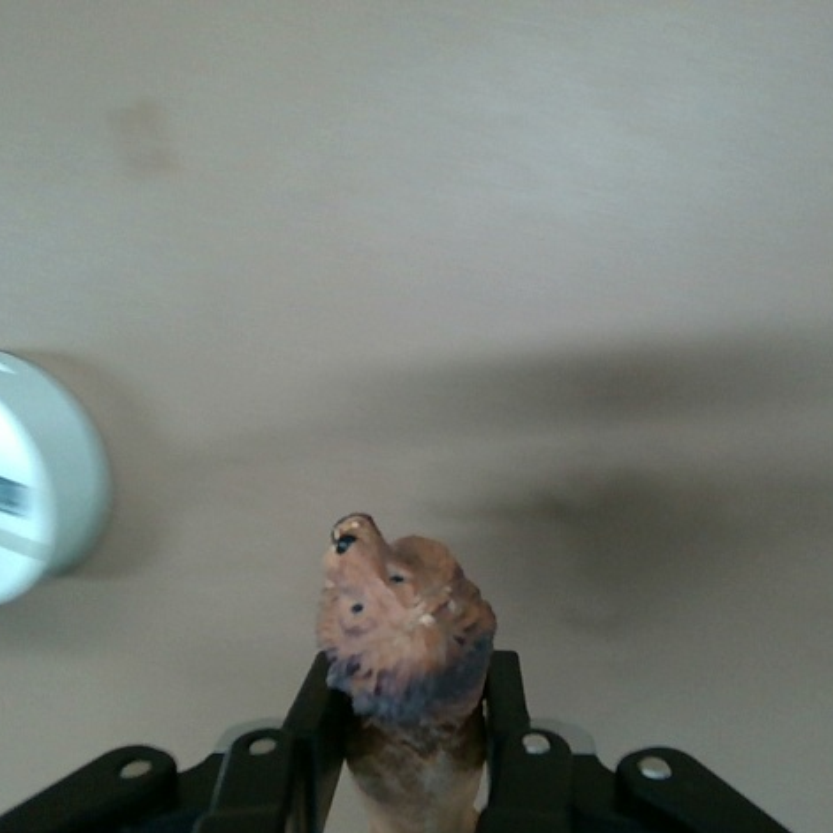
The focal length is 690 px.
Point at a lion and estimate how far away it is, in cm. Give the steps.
Pixel: (404, 662)
Endpoints: (328, 677), (481, 690)
Span in the image = sqrt((481 - 328)^2 + (690 - 677)^2) = 154 px
Real span ≈ 3.1 cm
Distance from the camera = focal length * real span / span in the image = 690 * 3.1 / 154 = 13.9 cm
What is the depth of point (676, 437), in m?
0.272
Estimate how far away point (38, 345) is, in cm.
32.0
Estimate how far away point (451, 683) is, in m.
0.134
